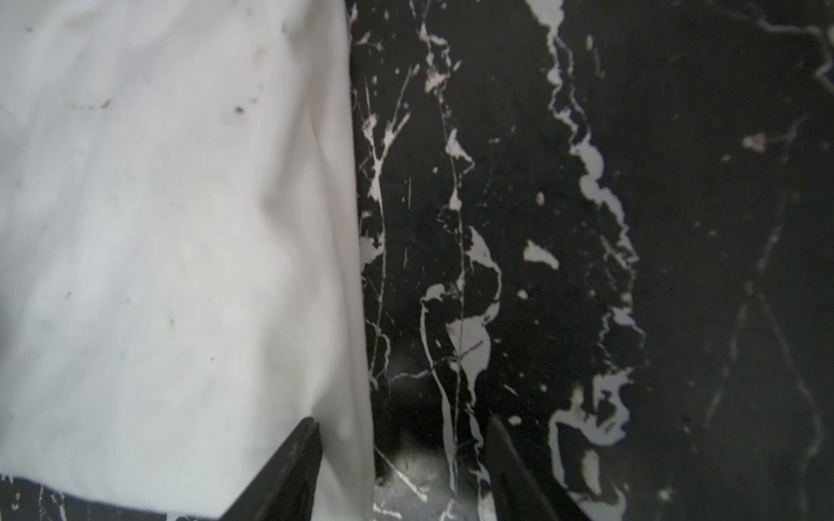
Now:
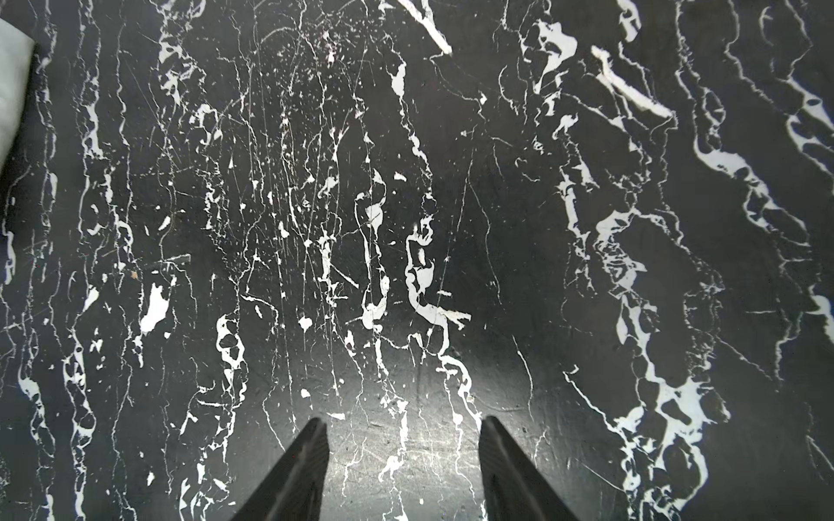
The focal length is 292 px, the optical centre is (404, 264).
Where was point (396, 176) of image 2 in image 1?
[529, 255]
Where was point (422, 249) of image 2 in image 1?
[593, 456]
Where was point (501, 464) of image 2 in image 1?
on the gripper
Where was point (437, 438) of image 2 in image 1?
out of view
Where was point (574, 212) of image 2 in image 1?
out of view
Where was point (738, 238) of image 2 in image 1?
out of view
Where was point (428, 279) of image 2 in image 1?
out of view
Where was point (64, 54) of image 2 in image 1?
out of view
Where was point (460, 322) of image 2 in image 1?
out of view
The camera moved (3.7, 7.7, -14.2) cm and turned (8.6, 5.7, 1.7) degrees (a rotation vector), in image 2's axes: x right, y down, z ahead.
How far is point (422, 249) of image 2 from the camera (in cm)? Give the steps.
Same point in image 1: (593, 456)
Lens distortion: small, but non-square pixels can throw off triangulation
Estimated depth ≈ 22.8 cm
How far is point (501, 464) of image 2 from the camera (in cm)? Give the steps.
Same point in image 1: it moves with the camera, so can't triangulate
Estimated depth ≈ 7.5 cm
